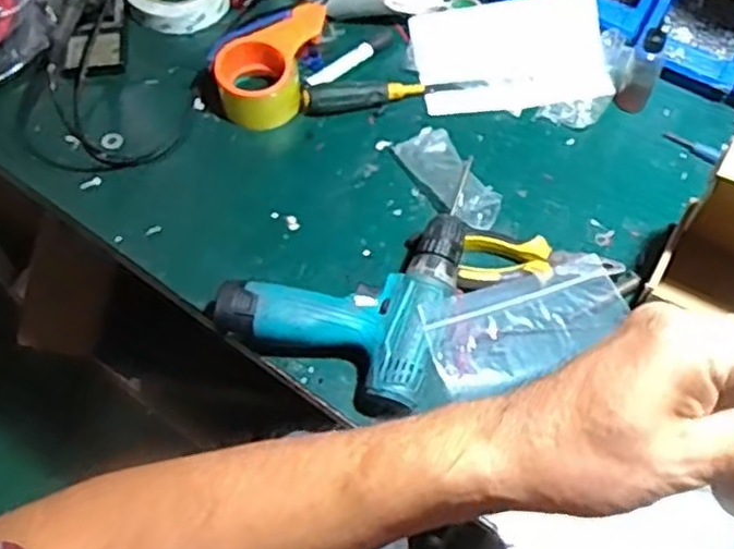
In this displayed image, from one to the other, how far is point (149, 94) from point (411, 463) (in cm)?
69.3

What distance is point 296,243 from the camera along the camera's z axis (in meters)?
0.740

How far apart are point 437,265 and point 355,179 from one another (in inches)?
6.69

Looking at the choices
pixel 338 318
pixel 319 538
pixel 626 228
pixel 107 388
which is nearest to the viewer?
pixel 319 538

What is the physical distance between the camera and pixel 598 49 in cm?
85.5

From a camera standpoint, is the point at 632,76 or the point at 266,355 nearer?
the point at 266,355

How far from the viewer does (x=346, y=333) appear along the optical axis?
642 millimetres

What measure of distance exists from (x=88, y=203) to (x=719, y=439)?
662 millimetres

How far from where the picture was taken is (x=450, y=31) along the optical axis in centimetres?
87.7

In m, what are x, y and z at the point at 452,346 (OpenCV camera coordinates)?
(0.072, 0.062, 0.632)

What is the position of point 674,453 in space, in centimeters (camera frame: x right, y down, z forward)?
(11.5, 6.7, 27.6)

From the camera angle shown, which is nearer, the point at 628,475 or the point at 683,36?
the point at 628,475

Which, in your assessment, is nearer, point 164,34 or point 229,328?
point 229,328

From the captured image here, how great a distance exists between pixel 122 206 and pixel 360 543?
1.803 feet

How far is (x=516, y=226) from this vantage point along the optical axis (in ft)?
2.472

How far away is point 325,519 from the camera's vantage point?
306 mm

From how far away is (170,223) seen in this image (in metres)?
0.747

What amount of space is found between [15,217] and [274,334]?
797 mm

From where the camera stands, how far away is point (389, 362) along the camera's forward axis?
0.616 metres

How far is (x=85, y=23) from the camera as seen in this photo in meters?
0.827

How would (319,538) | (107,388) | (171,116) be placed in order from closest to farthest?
(319,538) → (171,116) → (107,388)

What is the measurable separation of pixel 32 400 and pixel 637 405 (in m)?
1.293

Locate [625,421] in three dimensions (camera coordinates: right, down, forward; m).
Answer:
(0.096, 0.055, 0.275)
